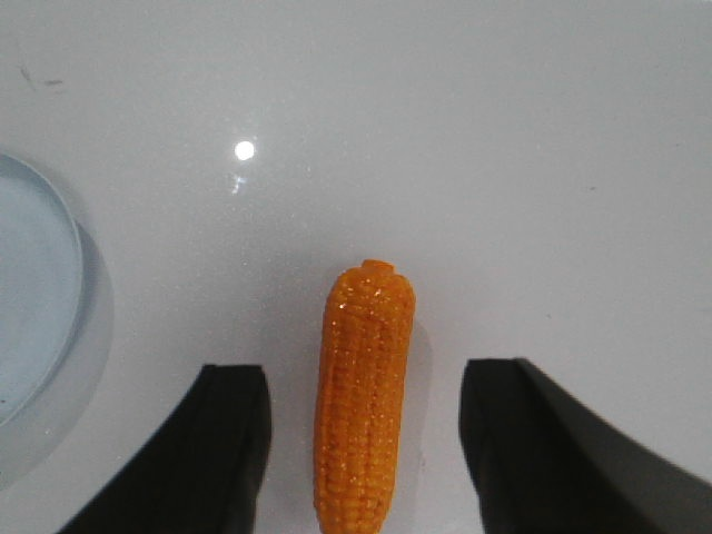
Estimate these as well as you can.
The photo places the spot at <600, 237> at a depth of 0.315 meters.
The photo places the corn @ <363, 389> at a depth of 0.254 meters.
Looking through the camera, the spot at <78, 131> is about 0.342 meters away.
